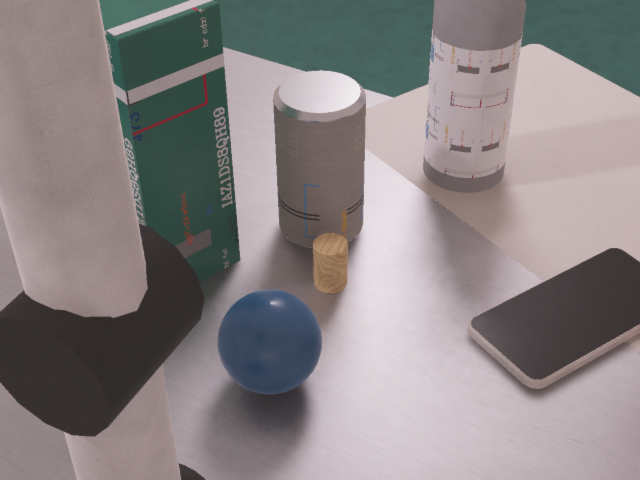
the ball - width = 7 cm
the can located at [320, 155] aperture needed = 6 cm
depth to the can located at [320, 155] = 68 cm
the can located at [320, 155] end-to-end length = 12 cm
